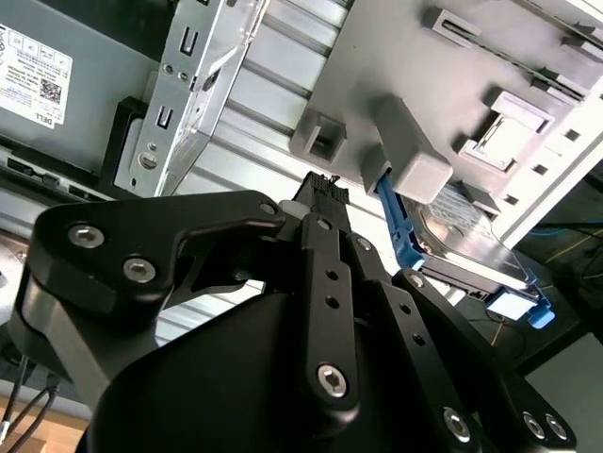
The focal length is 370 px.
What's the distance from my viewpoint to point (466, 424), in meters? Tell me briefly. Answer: The estimated depth of point (466, 424) from the camera is 0.067 meters.
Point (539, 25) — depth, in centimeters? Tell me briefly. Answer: The camera is separated from point (539, 25) by 29.4 centimeters.
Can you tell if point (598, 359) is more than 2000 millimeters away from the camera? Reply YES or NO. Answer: NO
